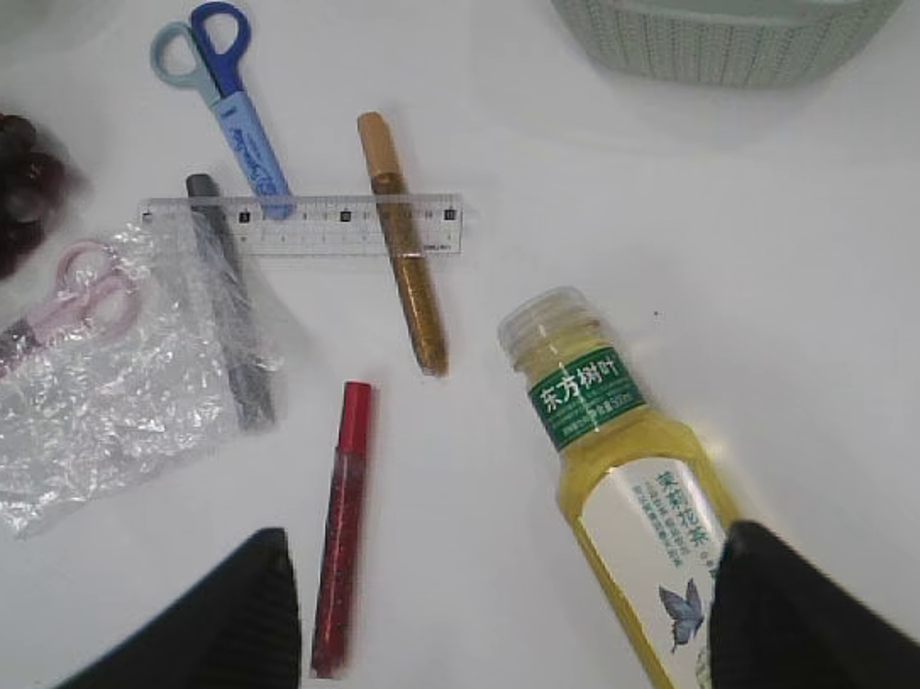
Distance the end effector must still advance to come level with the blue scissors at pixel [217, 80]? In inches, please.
13.8
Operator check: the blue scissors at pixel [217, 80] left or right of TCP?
left
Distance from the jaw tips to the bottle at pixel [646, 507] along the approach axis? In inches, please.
5.9
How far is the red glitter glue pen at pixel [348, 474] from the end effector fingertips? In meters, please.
0.262
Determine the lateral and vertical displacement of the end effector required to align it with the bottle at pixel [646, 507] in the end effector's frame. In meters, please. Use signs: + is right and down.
[0.055, 0.093]
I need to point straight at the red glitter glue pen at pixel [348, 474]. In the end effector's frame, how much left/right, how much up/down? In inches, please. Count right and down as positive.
[-2.5, 4.8]
